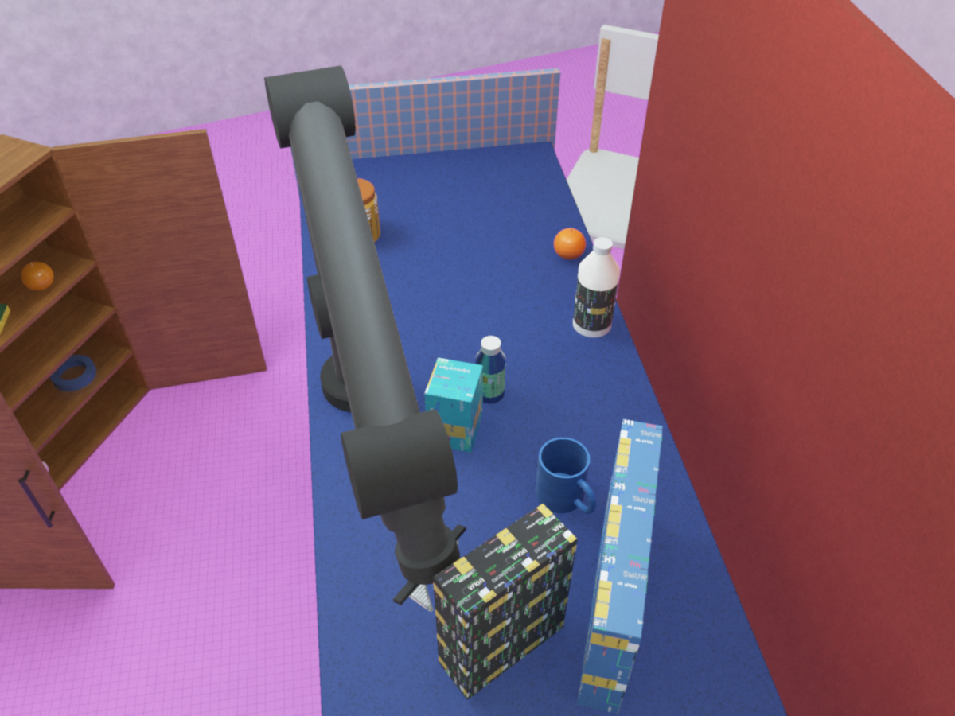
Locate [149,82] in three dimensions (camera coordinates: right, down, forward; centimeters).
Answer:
(-130.1, -109.2, 341.8)

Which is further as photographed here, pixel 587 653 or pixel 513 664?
pixel 513 664

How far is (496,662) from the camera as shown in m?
1.056

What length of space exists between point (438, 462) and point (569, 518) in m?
0.430

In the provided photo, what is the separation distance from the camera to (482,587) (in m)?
0.939

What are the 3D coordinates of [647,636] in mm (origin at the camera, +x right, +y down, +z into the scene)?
(223, 365, 1132)

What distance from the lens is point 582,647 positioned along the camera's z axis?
1121 mm

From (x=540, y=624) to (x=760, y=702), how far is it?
28.9 cm

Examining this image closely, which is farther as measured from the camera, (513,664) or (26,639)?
(26,639)

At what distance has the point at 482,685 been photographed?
3.527 feet

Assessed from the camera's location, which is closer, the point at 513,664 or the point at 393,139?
the point at 513,664

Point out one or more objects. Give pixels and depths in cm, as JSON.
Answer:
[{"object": "box", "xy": [621, 569], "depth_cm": 97.0}]

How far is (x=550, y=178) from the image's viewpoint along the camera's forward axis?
184.8cm

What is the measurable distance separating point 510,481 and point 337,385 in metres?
0.322

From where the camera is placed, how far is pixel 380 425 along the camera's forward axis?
2.973ft

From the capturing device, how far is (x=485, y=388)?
1.384 m

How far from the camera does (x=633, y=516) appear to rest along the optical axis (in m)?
1.018

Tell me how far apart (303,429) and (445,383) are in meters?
1.302
